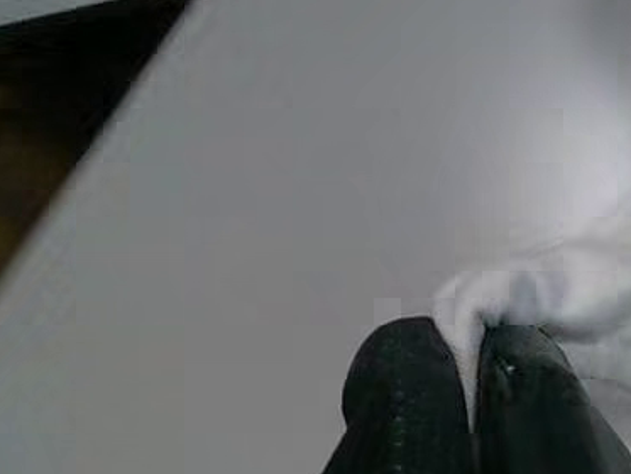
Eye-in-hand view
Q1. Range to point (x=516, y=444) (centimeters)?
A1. 6.2 centimeters from the camera.

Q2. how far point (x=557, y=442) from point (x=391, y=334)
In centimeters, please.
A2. Estimated: 2.6 centimeters.

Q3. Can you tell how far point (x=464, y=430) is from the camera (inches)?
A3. It's roughly 2.6 inches from the lens.

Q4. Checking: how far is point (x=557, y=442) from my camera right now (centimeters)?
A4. Around 6.0 centimeters.

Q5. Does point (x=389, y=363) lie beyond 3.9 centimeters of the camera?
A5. Yes.

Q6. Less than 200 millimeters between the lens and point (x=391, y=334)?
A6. Yes.

